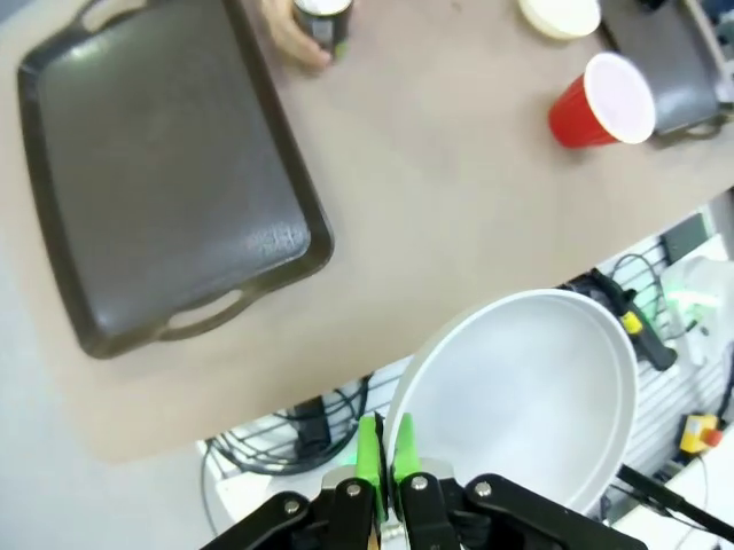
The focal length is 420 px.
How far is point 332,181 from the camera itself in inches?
15.94

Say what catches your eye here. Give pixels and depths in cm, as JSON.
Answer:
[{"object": "tray", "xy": [162, 195], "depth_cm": 35.6}]

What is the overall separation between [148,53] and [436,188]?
0.338m

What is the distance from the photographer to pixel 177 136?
0.354 metres

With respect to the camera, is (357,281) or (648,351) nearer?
(357,281)

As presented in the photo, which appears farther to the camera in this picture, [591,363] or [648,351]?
[648,351]

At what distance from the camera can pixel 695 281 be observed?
546 millimetres

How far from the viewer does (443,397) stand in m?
0.175

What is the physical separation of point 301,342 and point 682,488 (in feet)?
2.530

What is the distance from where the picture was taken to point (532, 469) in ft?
0.603

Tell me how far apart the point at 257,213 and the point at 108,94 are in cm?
20.0

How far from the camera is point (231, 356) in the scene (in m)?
0.392

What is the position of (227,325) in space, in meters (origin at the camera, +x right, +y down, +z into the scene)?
(-0.126, 0.041, 0.389)

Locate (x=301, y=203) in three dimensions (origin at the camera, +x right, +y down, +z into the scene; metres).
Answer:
(-0.054, -0.077, 0.390)

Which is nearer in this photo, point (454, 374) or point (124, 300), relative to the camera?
point (454, 374)

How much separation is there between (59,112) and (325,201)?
299mm

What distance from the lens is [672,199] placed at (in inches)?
18.94

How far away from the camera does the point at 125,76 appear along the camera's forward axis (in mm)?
332
